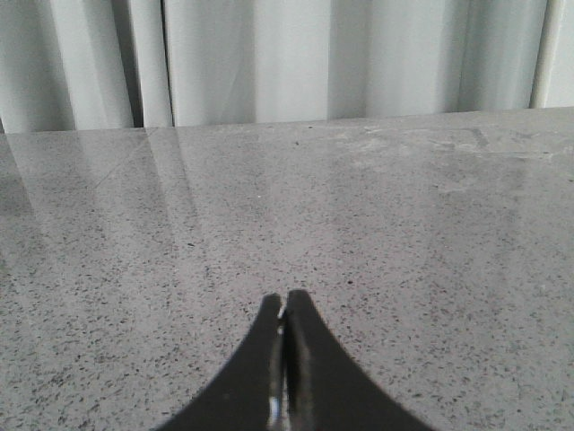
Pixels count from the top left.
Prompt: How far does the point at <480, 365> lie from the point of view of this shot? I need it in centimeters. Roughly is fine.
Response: approximately 21 cm

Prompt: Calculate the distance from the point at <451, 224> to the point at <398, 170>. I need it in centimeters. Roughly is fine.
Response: approximately 12 cm

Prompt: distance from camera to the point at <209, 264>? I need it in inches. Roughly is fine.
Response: approximately 12 in

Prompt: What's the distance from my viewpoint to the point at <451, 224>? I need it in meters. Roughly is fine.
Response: approximately 0.34 m

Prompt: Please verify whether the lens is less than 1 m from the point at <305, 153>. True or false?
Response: true

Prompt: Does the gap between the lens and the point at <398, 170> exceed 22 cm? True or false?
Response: true

